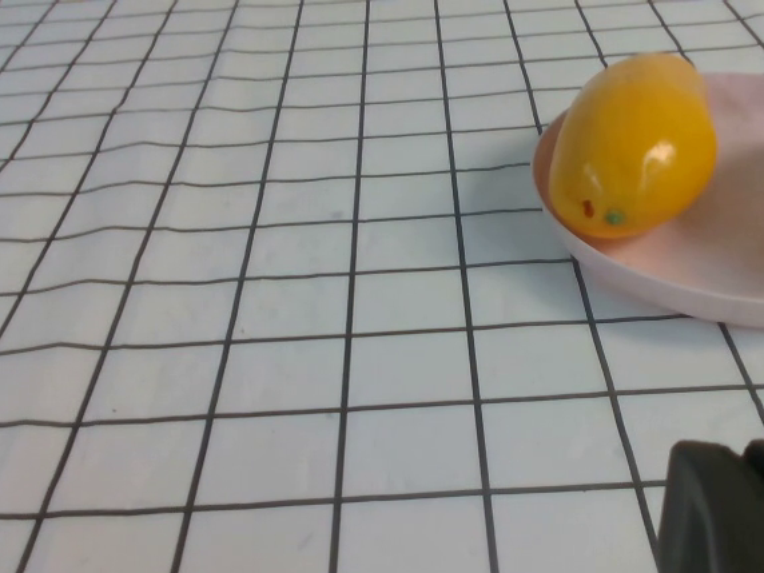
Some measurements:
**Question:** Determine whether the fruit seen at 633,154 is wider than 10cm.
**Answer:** nope

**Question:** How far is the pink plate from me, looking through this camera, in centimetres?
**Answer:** 33.6cm

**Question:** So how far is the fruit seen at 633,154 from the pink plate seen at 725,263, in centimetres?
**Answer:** 6.7cm

